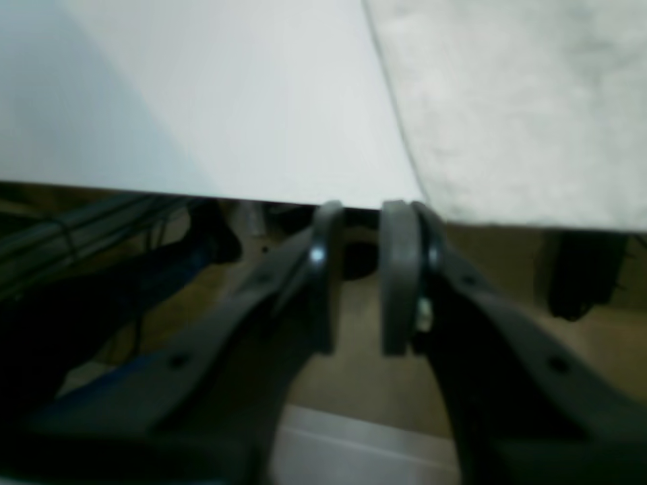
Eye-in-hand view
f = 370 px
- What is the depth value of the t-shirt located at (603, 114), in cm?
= 11.0
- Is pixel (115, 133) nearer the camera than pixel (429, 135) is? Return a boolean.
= false
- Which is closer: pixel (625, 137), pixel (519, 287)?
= pixel (625, 137)
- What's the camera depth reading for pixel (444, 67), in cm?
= 12.3
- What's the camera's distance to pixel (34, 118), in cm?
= 19.8
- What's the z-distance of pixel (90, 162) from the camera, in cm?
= 19.7
